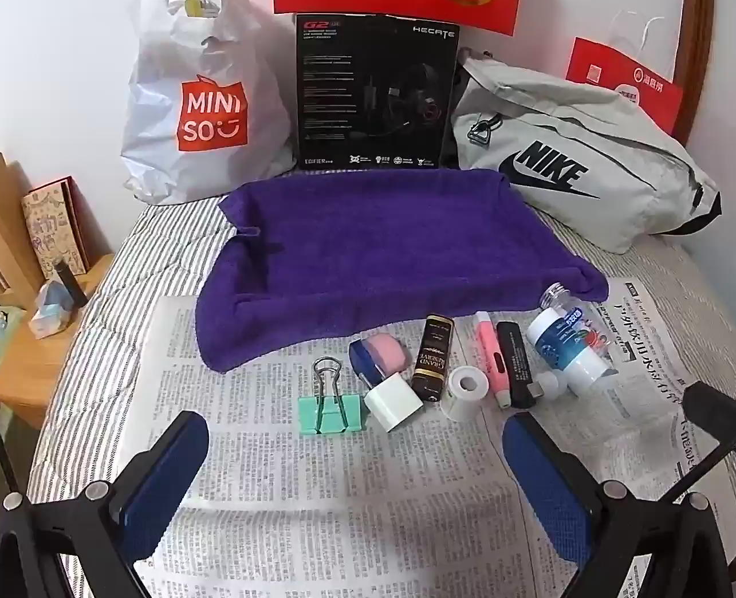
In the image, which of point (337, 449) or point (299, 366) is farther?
point (299, 366)

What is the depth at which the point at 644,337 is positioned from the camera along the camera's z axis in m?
0.295

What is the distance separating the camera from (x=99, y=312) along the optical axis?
288 mm

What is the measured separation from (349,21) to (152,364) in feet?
1.427

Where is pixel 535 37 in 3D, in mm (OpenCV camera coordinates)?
(282, -439, 416)

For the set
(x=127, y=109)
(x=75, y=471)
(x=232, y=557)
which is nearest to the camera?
(x=232, y=557)

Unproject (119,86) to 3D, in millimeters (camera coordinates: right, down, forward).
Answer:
(-420, -374, 409)

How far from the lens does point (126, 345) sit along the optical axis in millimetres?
263

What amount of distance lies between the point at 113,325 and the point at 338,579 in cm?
29.7

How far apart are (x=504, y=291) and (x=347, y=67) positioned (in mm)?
336

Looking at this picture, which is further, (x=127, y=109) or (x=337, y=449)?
(x=127, y=109)

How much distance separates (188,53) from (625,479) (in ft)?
1.795

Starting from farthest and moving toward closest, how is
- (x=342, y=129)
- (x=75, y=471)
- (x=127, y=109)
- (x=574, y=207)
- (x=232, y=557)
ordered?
(x=342, y=129)
(x=574, y=207)
(x=127, y=109)
(x=75, y=471)
(x=232, y=557)

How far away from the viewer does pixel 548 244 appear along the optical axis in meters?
0.347

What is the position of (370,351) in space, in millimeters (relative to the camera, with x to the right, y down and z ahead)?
(2, 38, 254)

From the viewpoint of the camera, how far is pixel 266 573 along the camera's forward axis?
0.146 metres

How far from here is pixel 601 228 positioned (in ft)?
1.281

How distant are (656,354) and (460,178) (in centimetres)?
32.4

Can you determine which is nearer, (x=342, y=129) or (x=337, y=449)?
(x=337, y=449)

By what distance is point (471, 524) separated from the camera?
17.4 centimetres

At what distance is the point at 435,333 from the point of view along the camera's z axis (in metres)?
0.280

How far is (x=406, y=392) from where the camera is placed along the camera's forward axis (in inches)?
8.72

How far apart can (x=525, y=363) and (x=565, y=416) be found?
5.6cm
